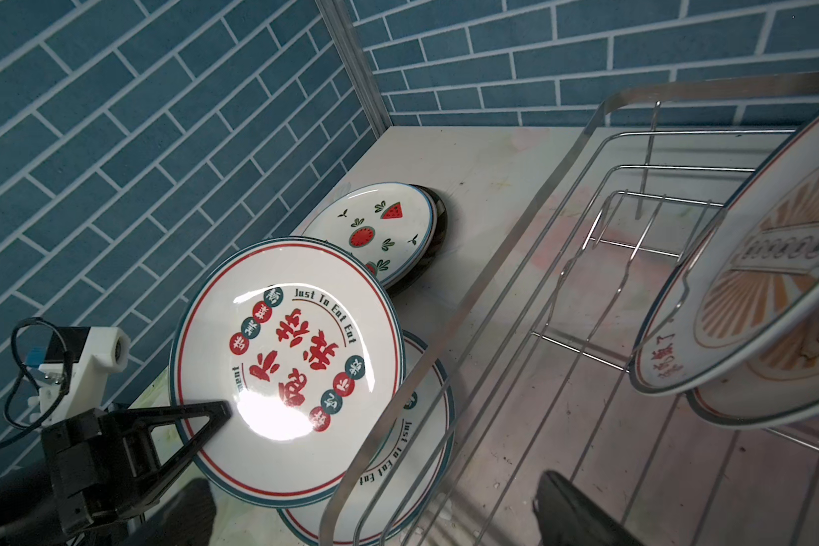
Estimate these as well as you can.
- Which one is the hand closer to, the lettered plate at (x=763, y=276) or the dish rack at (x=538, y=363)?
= lettered plate
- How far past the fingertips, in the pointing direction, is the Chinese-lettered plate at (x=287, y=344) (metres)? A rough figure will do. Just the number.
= 0.17
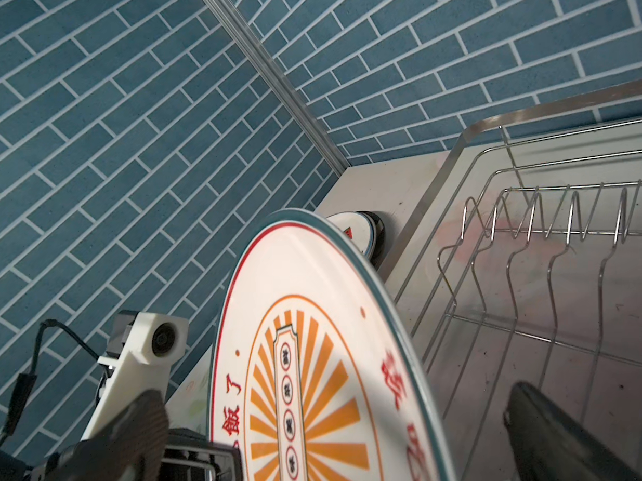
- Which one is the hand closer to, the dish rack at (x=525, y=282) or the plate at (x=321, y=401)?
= plate
